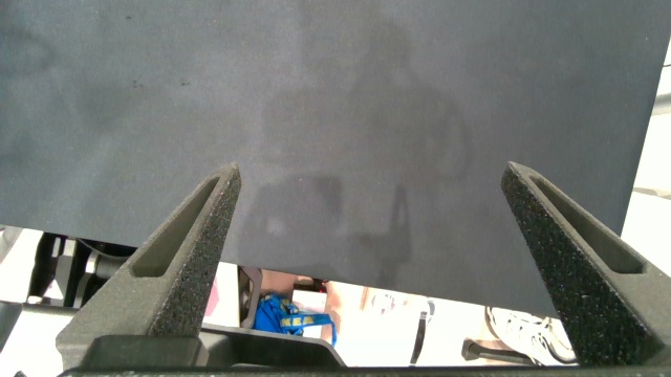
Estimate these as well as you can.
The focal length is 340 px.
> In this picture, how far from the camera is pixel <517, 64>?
~27.4 centimeters
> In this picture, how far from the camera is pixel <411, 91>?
~26.5 centimeters
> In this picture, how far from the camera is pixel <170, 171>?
~24.6 centimeters
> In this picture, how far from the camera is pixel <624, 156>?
~29.1 centimeters
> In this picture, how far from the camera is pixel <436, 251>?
~27.6 centimeters
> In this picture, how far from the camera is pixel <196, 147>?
~24.7 centimeters
